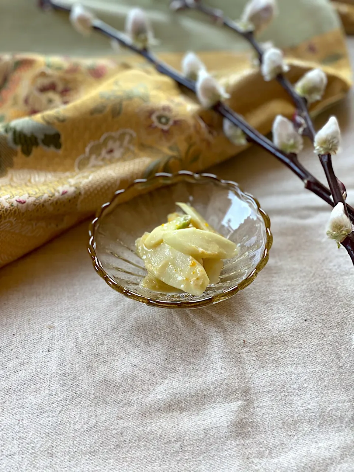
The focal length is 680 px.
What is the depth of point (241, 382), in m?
0.357
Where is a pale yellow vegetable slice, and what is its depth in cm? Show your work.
Location: (200, 244)
Edges: (163, 236), (236, 250)
Apparent span = √((236 − 163)² + (250 − 236)²) = 74 px
True span ≈ 4.2 cm
Distance = focal length × true span / apparent span = 680 × 4.2 / 74 = 38.6 cm
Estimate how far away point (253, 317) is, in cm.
38.4
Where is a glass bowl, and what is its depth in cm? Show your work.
Location: (155, 212)
Edges: (89, 239), (269, 228)
Apparent span = √((269 − 89)² + (239 − 228)²) = 180 px
True span ≈ 11.1 cm
Distance = focal length × true span / apparent span = 680 × 11.1 / 180 = 41.9 cm
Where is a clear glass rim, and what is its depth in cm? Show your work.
Location: (178, 303)
Edges: (89, 245), (271, 242)
Apparent span = √((271 − 89)² + (245 − 242)²) = 182 px
True span ≈ 10.2 cm
Distance = focal length × true span / apparent span = 680 × 10.2 / 182 = 38.1 cm
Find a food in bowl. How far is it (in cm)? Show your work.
Location: (183, 254)
Edges: (145, 266), (231, 240)
Apparent span = √((231 − 145)² + (266 − 240)²) = 90 px
True span ≈ 5.0 cm
Distance = focal length × true span / apparent span = 680 × 5.0 / 90 = 37.8 cm
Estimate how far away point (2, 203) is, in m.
0.409
